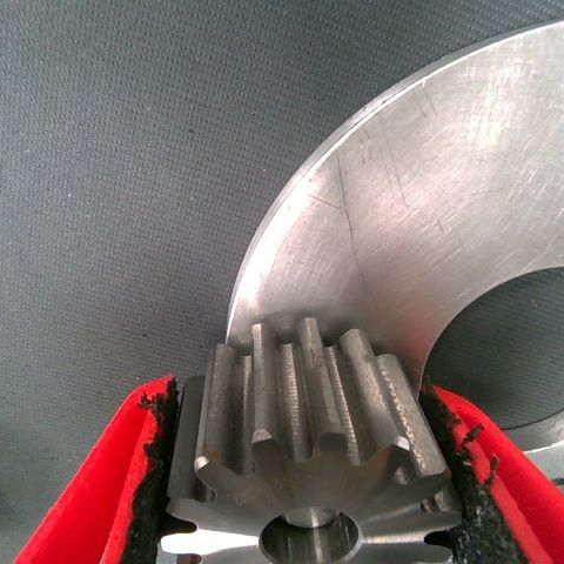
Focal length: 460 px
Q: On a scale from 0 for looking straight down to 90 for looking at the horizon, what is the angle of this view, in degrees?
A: 27
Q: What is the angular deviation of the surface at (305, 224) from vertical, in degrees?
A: 84
